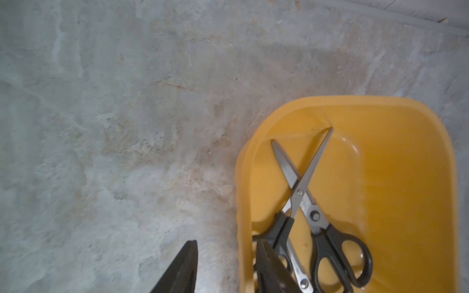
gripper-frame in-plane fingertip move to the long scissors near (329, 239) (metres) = 0.100 right; 0.057 down
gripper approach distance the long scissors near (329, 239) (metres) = 0.046
